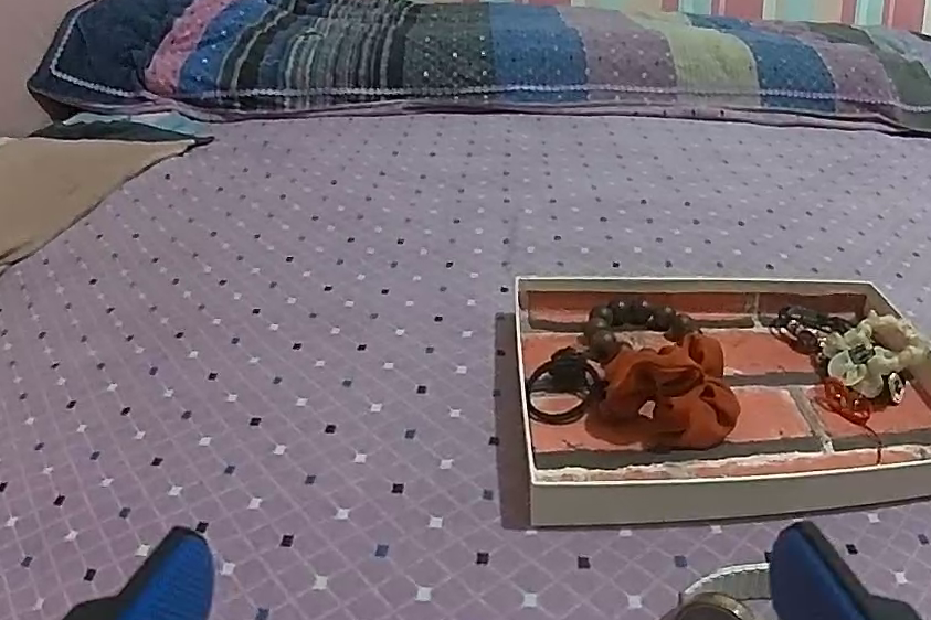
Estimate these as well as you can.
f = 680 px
width of the orange scrunchie located at <685, 387>? A rough figure will do.
0.09 m

